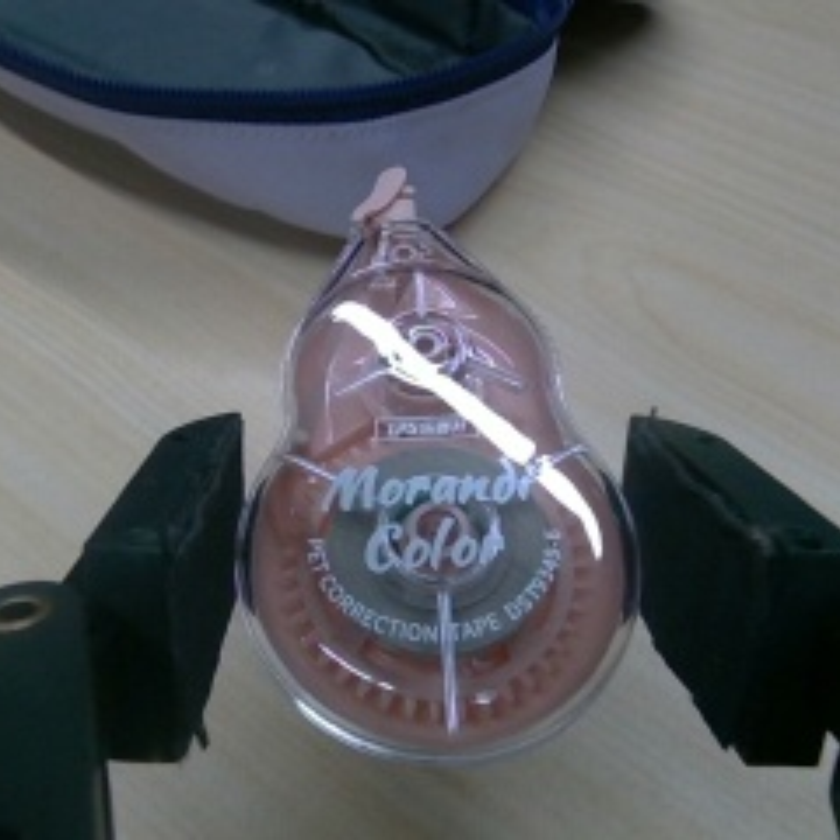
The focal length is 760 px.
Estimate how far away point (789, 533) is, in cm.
6.8
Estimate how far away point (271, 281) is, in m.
0.204
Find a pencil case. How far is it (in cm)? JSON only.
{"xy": [271, 96], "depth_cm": 17.1}
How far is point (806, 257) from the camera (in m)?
0.217
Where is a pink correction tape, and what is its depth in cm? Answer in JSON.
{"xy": [435, 572], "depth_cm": 7.8}
